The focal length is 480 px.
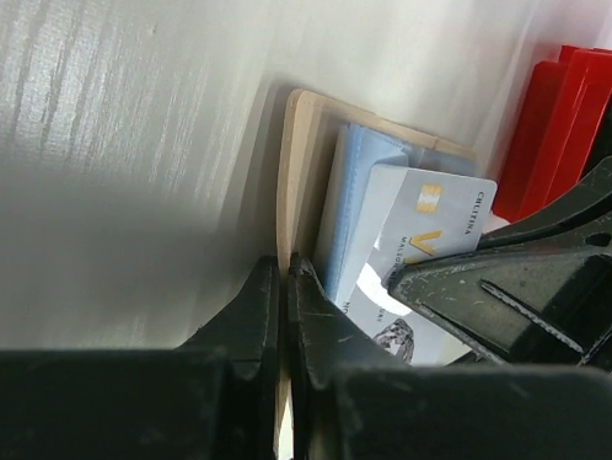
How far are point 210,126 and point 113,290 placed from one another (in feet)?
0.148

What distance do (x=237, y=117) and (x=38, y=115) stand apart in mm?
49

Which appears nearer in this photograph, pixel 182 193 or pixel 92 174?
pixel 92 174

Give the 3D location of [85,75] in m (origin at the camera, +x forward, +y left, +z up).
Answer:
(0.086, 0.041, 0.029)

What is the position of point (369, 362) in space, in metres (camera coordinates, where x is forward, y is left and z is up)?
(0.034, -0.004, -0.009)

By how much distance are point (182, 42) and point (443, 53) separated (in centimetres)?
12.8

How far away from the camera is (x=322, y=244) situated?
0.537 ft

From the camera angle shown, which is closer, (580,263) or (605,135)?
(580,263)

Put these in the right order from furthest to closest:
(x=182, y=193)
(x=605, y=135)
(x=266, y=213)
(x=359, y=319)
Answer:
(x=605, y=135) > (x=359, y=319) > (x=266, y=213) > (x=182, y=193)

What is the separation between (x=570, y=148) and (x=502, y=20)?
0.092 meters

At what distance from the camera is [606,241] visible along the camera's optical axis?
0.187 metres

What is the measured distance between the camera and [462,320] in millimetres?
198

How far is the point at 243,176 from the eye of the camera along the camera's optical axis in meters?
0.130

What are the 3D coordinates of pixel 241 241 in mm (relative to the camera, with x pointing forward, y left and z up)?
(139, 19, -3)

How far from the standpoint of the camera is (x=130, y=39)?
0.090 metres

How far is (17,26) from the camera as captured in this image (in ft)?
0.244

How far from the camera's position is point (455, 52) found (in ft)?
0.658

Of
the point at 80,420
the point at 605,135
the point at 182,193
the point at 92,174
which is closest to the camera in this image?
the point at 80,420

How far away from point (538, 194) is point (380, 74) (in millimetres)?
173

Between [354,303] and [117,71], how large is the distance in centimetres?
11.9

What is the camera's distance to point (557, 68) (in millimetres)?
276

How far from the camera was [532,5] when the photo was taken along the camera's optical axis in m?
0.250
